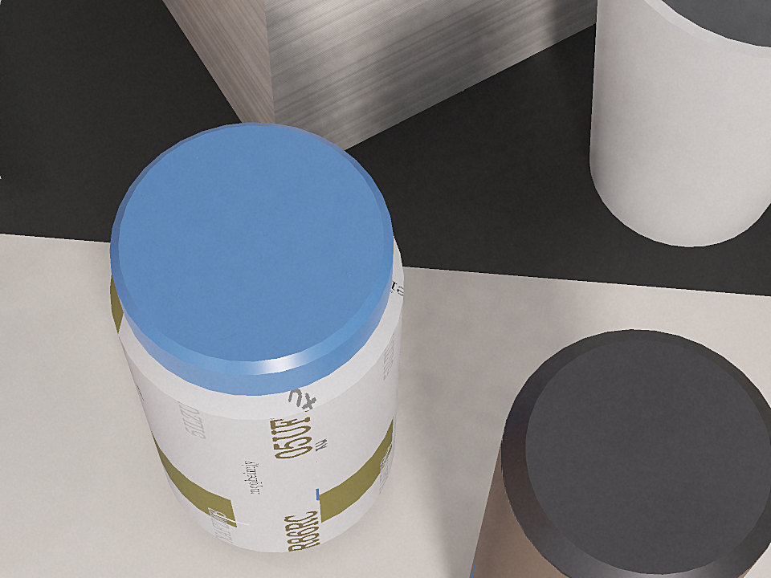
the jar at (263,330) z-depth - 310 mm.
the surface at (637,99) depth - 395 mm.
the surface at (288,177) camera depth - 325 mm.
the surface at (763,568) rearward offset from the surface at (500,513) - 117 mm.
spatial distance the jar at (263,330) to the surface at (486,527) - 62 mm.
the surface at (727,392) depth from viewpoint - 294 mm.
